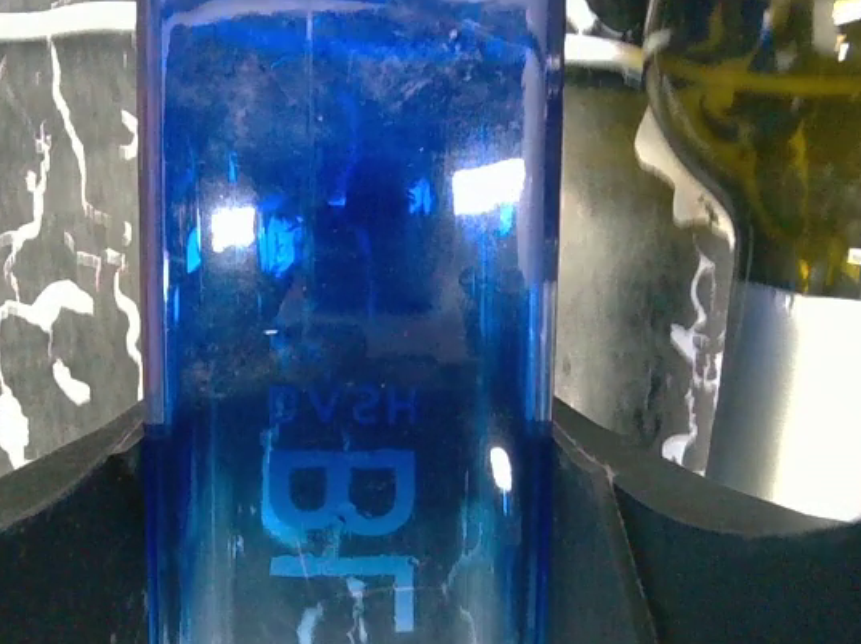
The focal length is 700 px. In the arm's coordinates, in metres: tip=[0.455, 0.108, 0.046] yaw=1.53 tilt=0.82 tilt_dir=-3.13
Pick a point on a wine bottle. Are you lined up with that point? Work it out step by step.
Wine bottle: at (842, 20)
Spot straight below the gripper: (351, 387)
Offset right in the image: about 0.077 m
Offset up in the image: about 0.063 m
Image right, in the arm's axes = (cos(yaw), sin(yaw)) = (cos(1.53), sin(1.53)) = (0.041, 0.999)
Image up, in the arm's axes = (-sin(yaw), cos(yaw)) = (-0.999, 0.041)
Move = offset right * image right + offset up * image up = 0.077 * (0.041, 0.999) + 0.063 * (-0.999, 0.041) = (-0.060, 0.080) m
Goal = tip + move = (0.455, 0.108) + (-0.060, 0.080) = (0.395, 0.188) m
Length of the move = sqrt((-0.060)^2 + 0.080^2) = 0.100 m
Lined up (within 0.02 m)? 0.100 >= 0.02, so no
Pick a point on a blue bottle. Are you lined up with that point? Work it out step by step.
Blue bottle: at (351, 34)
Spot straight below the gripper: (351, 387)
Offset right in the image: about 0.004 m
Offset up in the image: about 0.058 m
Image right, in the arm's axes = (cos(yaw), sin(yaw)) = (cos(1.53), sin(1.53)) = (0.041, 0.999)
Image up, in the arm's axes = (-sin(yaw), cos(yaw)) = (-0.999, 0.041)
Move = offset right * image right + offset up * image up = 0.004 * (0.041, 0.999) + 0.058 * (-0.999, 0.041) = (-0.058, 0.006) m
Goal = tip + move = (0.455, 0.108) + (-0.058, 0.006) = (0.397, 0.114) m
Length of the move = sqrt((-0.058)^2 + 0.006^2) = 0.058 m
Lined up (within 0.02 m)? 0.058 >= 0.02, so no
